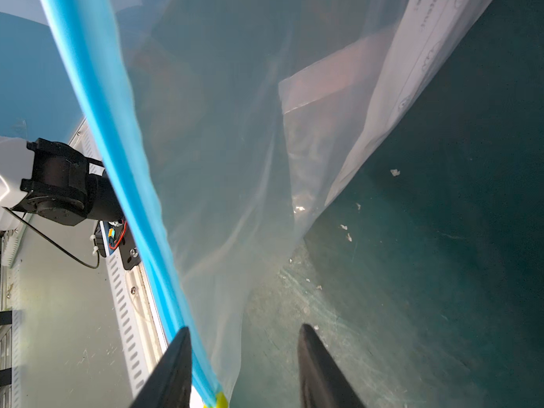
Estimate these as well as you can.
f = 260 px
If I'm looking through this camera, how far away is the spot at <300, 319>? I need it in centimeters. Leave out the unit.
25
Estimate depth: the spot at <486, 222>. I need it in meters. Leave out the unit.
0.20
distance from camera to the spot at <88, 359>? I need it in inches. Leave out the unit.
15
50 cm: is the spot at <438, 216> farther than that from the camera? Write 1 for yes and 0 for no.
0
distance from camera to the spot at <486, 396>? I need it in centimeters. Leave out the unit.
19
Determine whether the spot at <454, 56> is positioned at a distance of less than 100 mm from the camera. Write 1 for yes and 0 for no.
0
